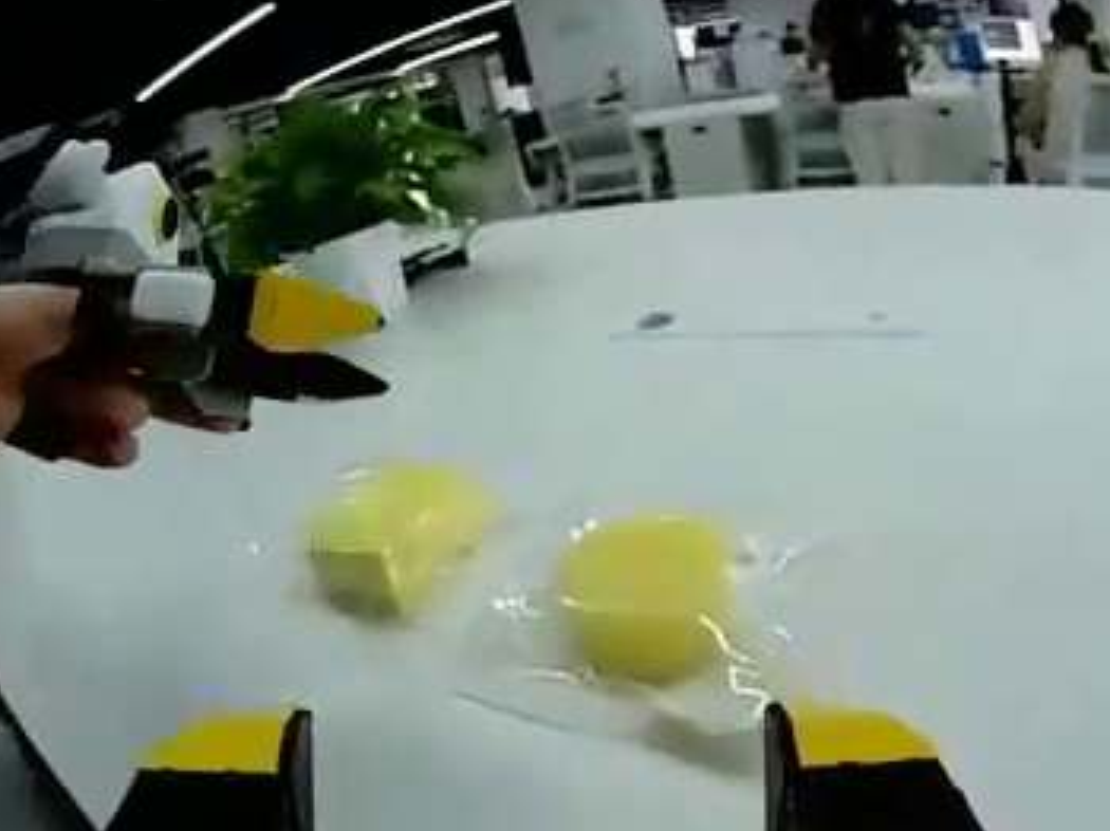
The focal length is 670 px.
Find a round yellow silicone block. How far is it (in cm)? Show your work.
Location: (648, 597)
Edge pixels: (562, 601), (731, 601)
Size in the image = 731 − 562 = 169 px
Physical size ≈ 7.3 cm
Distance = focal length × physical size ÷ size in the image = 670 × 7.3 ÷ 169 = 28.9 cm
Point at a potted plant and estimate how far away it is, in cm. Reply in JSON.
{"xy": [318, 195], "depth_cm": 77.3}
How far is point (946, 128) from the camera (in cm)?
237.6
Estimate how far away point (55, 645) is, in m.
0.392
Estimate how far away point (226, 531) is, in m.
0.488
